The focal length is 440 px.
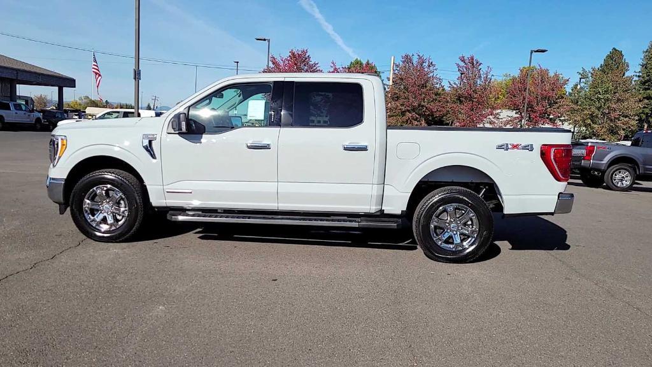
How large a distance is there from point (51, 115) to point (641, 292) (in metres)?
40.7

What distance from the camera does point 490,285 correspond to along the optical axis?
438 centimetres

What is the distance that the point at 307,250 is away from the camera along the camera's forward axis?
5.29 metres

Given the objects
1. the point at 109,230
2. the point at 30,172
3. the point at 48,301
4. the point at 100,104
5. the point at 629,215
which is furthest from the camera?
the point at 100,104

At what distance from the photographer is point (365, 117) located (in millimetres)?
4941

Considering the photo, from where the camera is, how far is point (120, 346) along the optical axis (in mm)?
3000

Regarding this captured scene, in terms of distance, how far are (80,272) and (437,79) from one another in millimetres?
21313

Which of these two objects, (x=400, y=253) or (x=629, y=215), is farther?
(x=629, y=215)

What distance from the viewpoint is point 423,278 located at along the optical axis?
4.49 m

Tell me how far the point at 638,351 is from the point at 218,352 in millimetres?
2990

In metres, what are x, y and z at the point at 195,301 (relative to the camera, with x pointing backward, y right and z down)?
(-3.75, -1.12, 1.01)

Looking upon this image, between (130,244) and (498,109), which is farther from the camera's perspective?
(498,109)

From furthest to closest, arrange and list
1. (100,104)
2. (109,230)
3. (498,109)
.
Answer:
(100,104) > (498,109) > (109,230)

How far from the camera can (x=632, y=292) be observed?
4316 mm

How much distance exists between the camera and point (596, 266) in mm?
5121

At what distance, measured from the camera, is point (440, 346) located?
10.3ft

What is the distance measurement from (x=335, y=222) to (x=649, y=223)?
20.9ft

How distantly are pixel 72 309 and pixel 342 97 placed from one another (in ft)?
11.0

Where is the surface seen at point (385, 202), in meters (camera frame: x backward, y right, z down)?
(-5.03, 0.69, 0.22)

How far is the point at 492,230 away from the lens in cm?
494

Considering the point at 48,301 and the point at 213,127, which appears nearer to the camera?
the point at 48,301

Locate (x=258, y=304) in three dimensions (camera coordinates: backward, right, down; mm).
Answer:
(-3727, -579, 1030)

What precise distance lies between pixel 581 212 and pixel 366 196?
589cm
